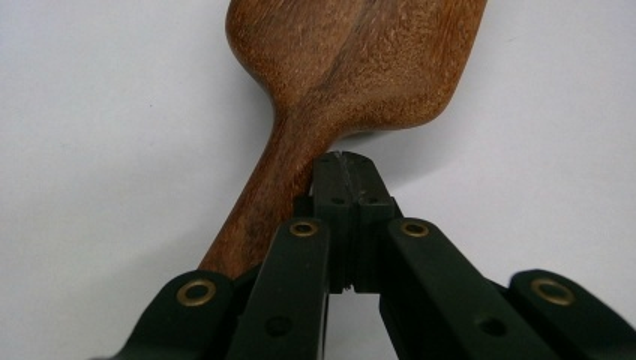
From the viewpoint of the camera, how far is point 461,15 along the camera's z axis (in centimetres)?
10.8

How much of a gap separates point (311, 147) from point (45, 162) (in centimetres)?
9.8

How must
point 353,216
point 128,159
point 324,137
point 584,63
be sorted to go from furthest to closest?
point 584,63
point 128,159
point 324,137
point 353,216

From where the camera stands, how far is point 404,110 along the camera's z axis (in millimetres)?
103

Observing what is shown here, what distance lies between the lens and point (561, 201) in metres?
0.13

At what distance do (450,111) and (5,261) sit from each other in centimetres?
17.2

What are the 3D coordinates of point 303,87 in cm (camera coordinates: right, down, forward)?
(-0.4, -2.8, 9.8)

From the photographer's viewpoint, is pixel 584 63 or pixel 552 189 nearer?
pixel 552 189

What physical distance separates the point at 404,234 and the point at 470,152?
84 millimetres

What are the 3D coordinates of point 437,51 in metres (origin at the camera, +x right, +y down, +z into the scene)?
(0.038, -0.041, 0.104)

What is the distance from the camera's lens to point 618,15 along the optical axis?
0.17 meters

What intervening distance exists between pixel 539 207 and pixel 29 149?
19.6cm

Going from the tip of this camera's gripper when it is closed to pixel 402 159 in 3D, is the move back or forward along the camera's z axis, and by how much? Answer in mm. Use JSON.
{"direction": "forward", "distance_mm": 20}

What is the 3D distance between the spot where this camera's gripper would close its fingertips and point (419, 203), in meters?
0.03

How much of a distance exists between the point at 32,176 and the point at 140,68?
0.182 feet

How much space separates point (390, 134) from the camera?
0.14 metres

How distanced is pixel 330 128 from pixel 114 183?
0.08 meters

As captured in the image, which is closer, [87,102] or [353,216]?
[353,216]

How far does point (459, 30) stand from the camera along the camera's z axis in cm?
10.7

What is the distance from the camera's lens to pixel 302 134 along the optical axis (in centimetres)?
9.7

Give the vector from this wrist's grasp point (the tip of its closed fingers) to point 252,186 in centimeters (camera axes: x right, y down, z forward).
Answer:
(-2.9, 0.0, -1.6)

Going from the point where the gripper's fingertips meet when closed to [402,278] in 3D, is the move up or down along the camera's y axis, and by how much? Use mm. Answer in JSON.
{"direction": "down", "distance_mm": 17}

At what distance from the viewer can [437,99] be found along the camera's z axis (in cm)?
10.5

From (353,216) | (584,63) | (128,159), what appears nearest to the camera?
(353,216)

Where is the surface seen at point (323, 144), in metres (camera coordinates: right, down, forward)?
(0.002, -0.011, 0.098)

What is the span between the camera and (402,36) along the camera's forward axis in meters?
0.10
